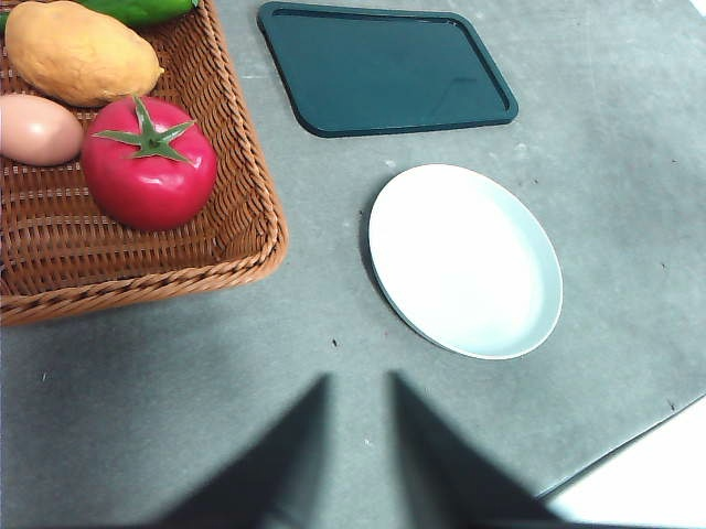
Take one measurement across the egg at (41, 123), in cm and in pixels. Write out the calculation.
True span: about 4.2 cm
Edge pixels: (41, 98), (41, 165)
Span in pixels = 165 - 98 = 67 px
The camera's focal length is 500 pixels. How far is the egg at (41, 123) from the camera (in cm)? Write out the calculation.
Depth = focal length * true span / span in pixels = 500 * 4.2 / 67 = 31.3 cm
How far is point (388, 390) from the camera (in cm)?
36.6
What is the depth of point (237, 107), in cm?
35.2
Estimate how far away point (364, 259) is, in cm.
41.1
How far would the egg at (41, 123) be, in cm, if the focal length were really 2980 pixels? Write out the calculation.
Depth = focal length * true span / span in pixels = 2980 * 4.2 / 67 = 186.8 cm
